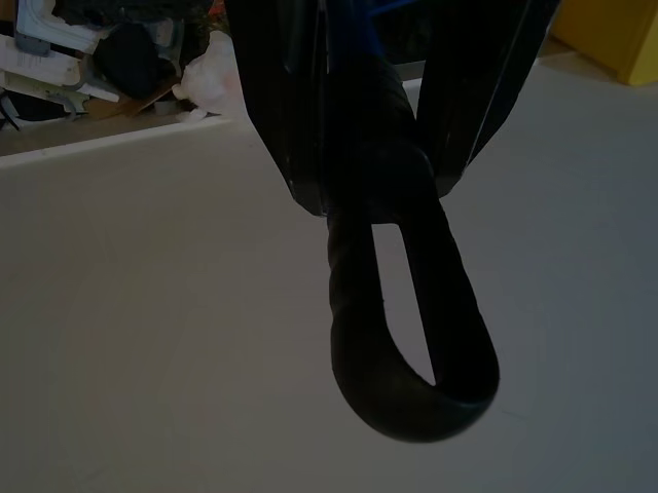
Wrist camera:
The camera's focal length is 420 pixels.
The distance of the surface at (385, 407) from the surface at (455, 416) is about one centimetre.
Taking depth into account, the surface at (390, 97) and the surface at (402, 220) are three centimetres apart.
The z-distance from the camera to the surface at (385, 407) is seven centimetres.
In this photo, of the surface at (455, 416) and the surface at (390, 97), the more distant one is the surface at (390, 97).
